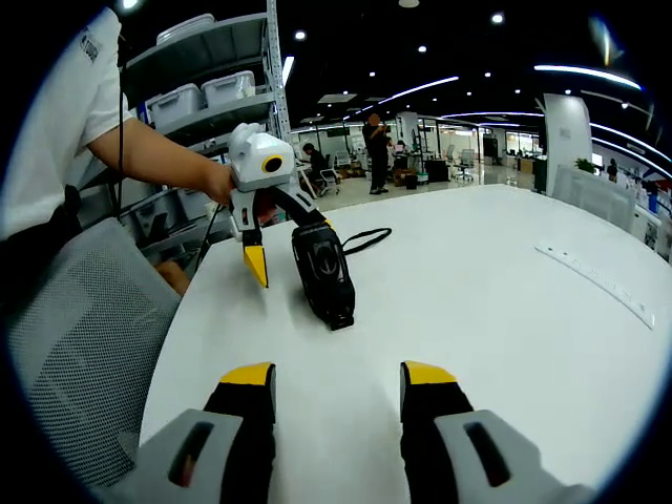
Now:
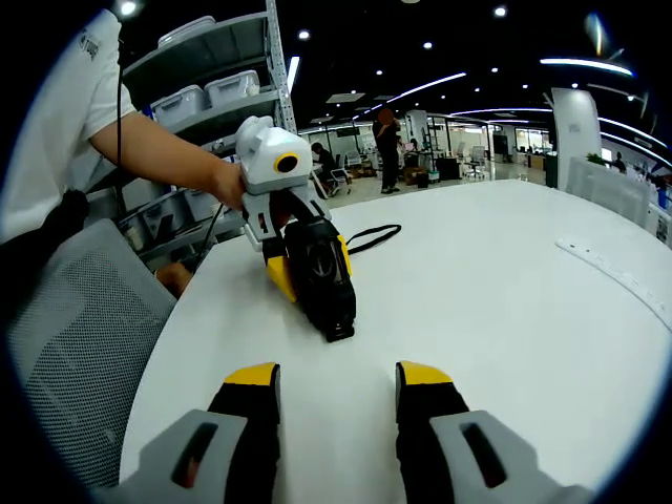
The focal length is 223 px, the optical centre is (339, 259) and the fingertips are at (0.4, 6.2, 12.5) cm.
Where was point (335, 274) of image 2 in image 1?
[338, 272]
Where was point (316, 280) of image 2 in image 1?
[322, 277]
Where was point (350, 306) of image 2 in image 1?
[350, 300]
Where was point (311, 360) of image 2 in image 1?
[312, 356]
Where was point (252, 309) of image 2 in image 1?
[256, 305]
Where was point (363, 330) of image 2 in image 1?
[363, 322]
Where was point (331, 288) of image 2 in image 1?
[335, 285]
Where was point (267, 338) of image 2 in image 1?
[269, 334]
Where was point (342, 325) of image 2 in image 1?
[344, 316]
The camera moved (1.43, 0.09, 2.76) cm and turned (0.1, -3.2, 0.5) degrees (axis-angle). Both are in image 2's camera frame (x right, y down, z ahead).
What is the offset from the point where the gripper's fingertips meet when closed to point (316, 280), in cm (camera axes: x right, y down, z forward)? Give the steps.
Same point in image 1: (322, 277)
Lens distortion: small
Corrected for the turn = (322, 277) rotated by (-0.1, 3.2, -0.5) degrees = (335, 277)
Disparity in x = 335 − 316 = 19 px
Pixels from centre = 335 − 339 = -4 px
Depth = (focal length × move right − pixels from centre × move ahead) / disparity = (223 × 1.43 − (-4) × 2.76) / 19 = (318.89 − (-11.04)) / 19 = 329.93 / 19 = 17.4 cm
Right of the camera = (x − centre x) × depth / focal length = (316 − 339) × 17.4 / 223 = -1.8 cm
Down from the camera = (y − centre y) × depth / focal length = (280 − 259) × 17.4 / 223 = 1.6 cm
Offset = (right, down, depth) − fingertips = (-1.8, 1.6, 17.4) − (0.4, 6.2, 12.5) = (-2.2, -4.6, 4.9) cm
Between the fingers? no
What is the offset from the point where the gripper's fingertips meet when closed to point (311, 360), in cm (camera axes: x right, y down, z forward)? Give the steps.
Same point in image 1: (312, 356)
Lens distortion: too large to triangulate
Depth by eye ≈ 15.8 cm
Right of the camera ≈ -2.2 cm
Down from the camera ≈ 7.8 cm
Offset = (right, down, depth) − fingertips = (-2.2, 7.8, 15.8) − (0.4, 6.2, 12.5) = (-2.6, 1.6, 3.3) cm
Between the fingers? no
